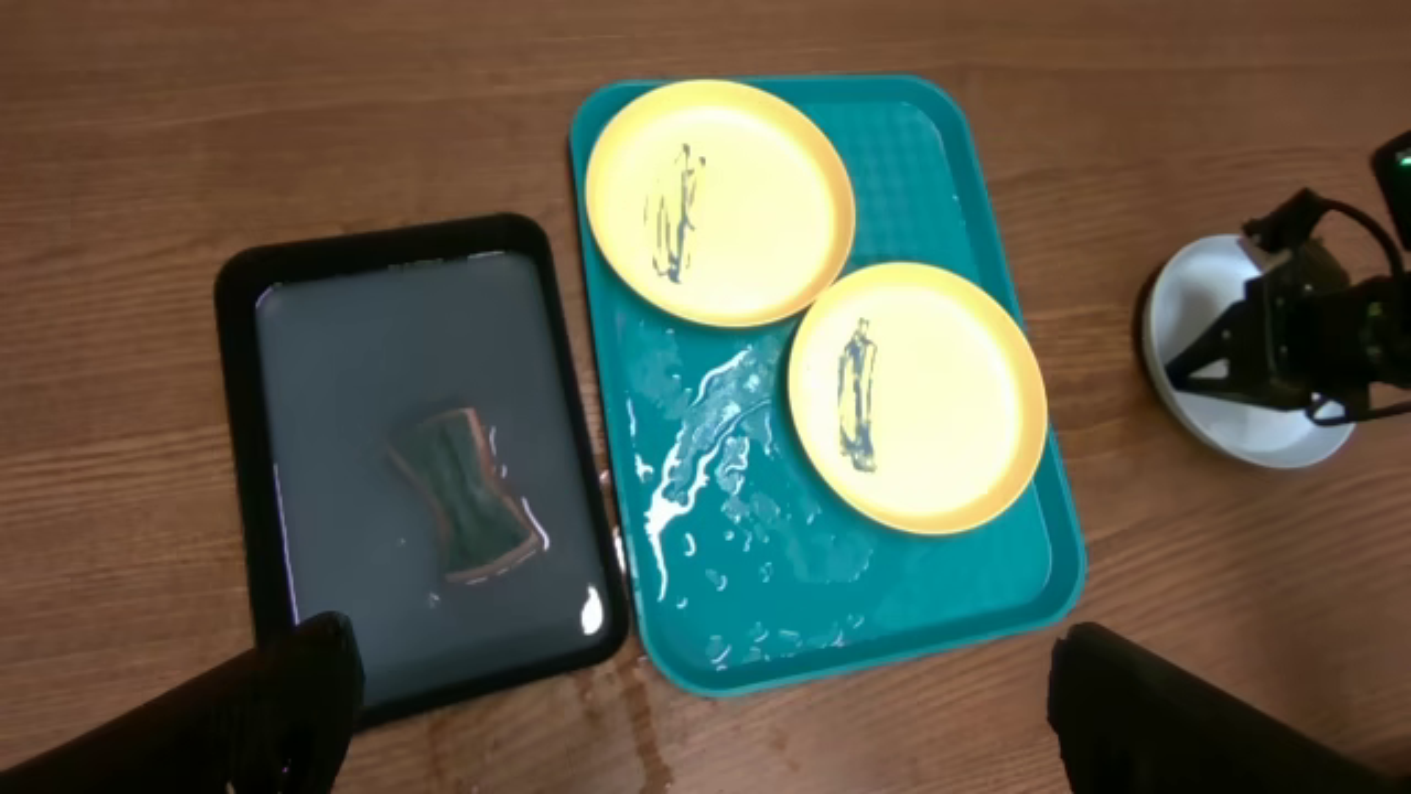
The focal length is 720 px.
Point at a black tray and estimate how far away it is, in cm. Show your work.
Location: (356, 356)
Endpoints: (382, 232), (454, 703)
Span in pixels = √((454 - 382)² + (703 - 232)²) = 476 px
Real span ≈ 28.1 cm
Distance from the camera = focal length × real span / span in pixels = 720 × 28.1 / 476 = 42.5 cm
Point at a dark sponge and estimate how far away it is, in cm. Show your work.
Location: (468, 497)
Endpoints: (422, 420), (503, 571)
Span in pixels = √((503 - 422)² + (571 - 420)²) = 171 px
Real span ≈ 10.3 cm
Distance from the camera = focal length × real span / span in pixels = 720 × 10.3 / 171 = 43.4 cm
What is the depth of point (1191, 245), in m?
0.543
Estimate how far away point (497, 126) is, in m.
0.494
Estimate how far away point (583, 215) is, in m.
0.476
